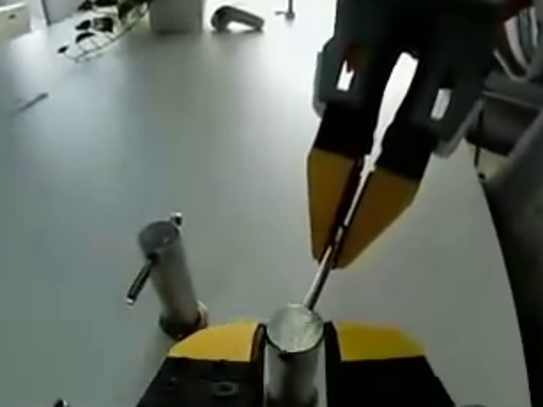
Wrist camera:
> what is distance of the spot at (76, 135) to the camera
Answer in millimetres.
~370 millimetres
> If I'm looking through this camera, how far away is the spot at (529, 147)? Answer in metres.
~0.257 metres
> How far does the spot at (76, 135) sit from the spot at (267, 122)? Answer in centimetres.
~21.3 centimetres
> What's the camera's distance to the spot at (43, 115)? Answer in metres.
~0.412 metres
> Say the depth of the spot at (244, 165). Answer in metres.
~0.326 metres
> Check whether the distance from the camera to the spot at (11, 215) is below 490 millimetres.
Yep
